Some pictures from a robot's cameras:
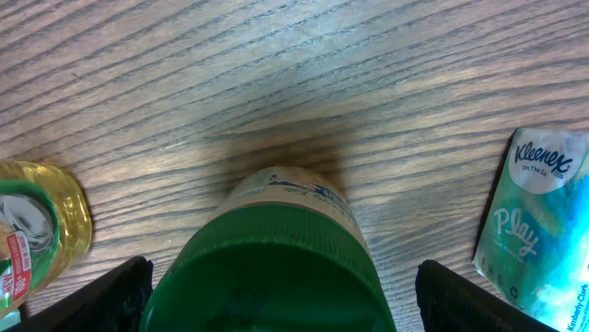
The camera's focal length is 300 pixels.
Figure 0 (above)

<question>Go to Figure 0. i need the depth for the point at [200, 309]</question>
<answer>Approx. 6.8 cm</answer>
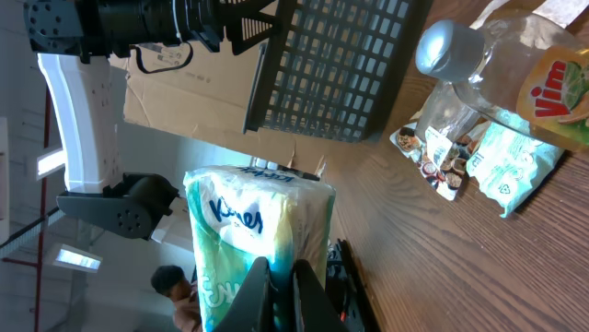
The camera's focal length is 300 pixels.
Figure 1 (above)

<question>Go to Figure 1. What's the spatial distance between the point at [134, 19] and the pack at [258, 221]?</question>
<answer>Approx. 35.2 cm</answer>
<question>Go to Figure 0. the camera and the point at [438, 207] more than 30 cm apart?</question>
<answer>No</answer>
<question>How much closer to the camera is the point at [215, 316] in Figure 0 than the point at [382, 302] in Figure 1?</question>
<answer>37.8 cm</answer>
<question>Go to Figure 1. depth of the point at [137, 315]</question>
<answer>Approx. 429.8 cm</answer>
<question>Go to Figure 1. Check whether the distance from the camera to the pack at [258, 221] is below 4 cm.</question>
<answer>No</answer>
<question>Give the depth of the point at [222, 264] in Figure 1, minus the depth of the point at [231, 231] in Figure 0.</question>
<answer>2.6 cm</answer>
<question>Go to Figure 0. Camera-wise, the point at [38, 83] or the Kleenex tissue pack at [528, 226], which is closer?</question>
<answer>The Kleenex tissue pack at [528, 226]</answer>
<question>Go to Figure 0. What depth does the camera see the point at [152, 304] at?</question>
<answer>Approx. 7.0 cm</answer>
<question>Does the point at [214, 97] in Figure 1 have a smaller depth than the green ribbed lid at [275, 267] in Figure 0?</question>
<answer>No</answer>
